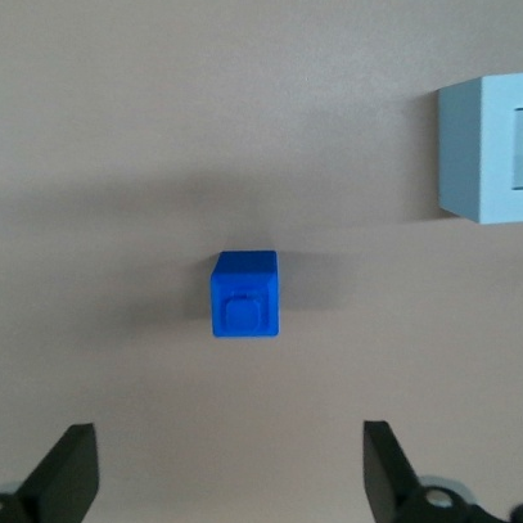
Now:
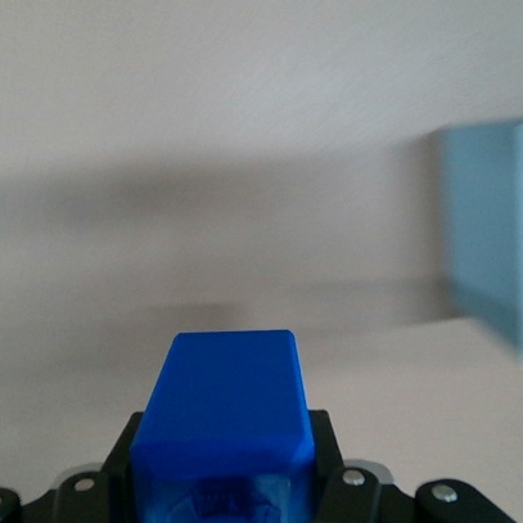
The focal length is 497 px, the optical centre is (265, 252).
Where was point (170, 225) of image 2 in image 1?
[262, 144]
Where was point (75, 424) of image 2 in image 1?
[188, 276]
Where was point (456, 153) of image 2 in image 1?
[450, 103]
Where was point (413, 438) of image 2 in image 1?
[413, 300]
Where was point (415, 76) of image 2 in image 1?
[427, 53]
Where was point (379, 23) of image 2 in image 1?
[405, 19]
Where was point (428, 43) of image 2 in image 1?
[436, 32]
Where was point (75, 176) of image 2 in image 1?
[204, 109]
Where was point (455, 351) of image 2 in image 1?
[444, 240]
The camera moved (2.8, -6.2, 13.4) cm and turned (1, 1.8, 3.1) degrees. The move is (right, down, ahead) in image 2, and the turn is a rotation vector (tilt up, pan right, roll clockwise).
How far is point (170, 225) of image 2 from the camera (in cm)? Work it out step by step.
Same point in image 1: (262, 144)
Lens distortion: small
Corrected for the turn = (262, 144) rotated by (-1, -1.8, -3.1) degrees = (241, 154)
Disparity in x = 241 - 170 = 71 px
Pixels from centre = 241 - 265 = -24 px
Depth = (focal length * move right - pixels from centre * move ahead) / disparity = (497 * 2.8 - (-24) * 13.4) / 71 = (1391.6 - (-321.6)) / 71 = 1713.2 / 71 = 24.1 cm
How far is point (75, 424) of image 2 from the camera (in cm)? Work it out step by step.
Same point in image 1: (188, 276)
Lens distortion: small
Corrected for the turn = (188, 276) rotated by (-1, -1.8, -3.1) degrees = (174, 289)
Disparity in y = 289 - 424 = -135 px
Pixels from centre = 289 - 252 = 37 px
Depth = (focal length * move down - pixels from centre * move ahead) / disparity = (497 * (-6.2) - 37 * 13.4) / (-135) = (-3081.4 - 495.8) / (-135) = -3577.2 / (-135) = 26.5 cm
